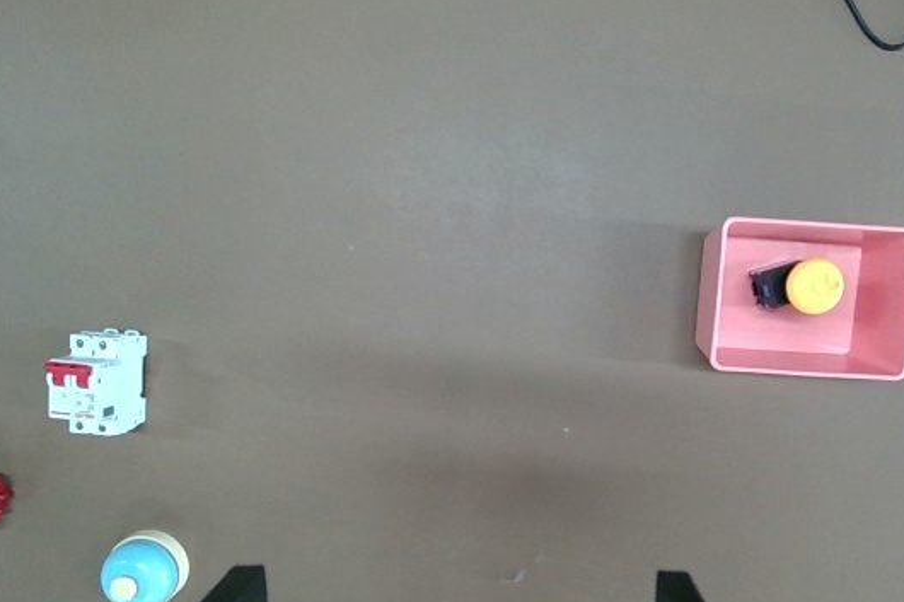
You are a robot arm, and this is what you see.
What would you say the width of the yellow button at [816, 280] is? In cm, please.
3.9 centimeters

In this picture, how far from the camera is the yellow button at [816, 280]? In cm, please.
45.2 centimeters

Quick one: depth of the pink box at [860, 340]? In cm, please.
52.8 centimeters

